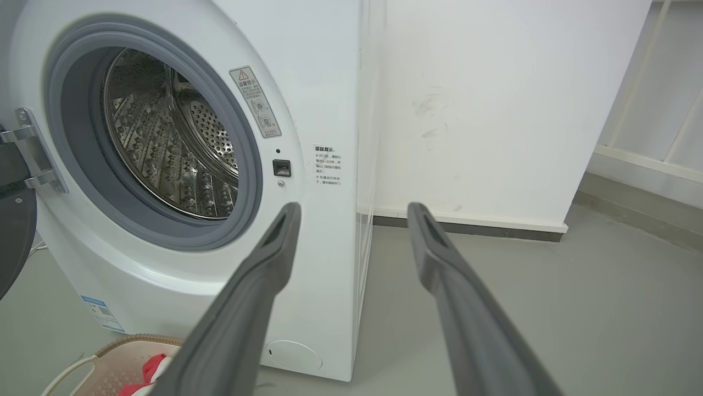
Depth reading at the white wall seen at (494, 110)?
About 80.7cm

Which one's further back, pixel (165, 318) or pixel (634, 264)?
Pixel (634, 264)

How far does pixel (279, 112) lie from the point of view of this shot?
About 31.6cm

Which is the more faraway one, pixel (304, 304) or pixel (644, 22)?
Pixel (644, 22)

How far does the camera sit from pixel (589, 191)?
About 118.5cm

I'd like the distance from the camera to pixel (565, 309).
About 71.7cm

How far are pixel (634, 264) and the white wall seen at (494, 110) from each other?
About 71.1cm

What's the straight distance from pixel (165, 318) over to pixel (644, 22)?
About 133.7cm

